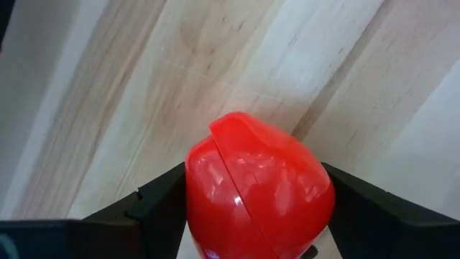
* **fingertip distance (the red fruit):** 3.3 centimeters
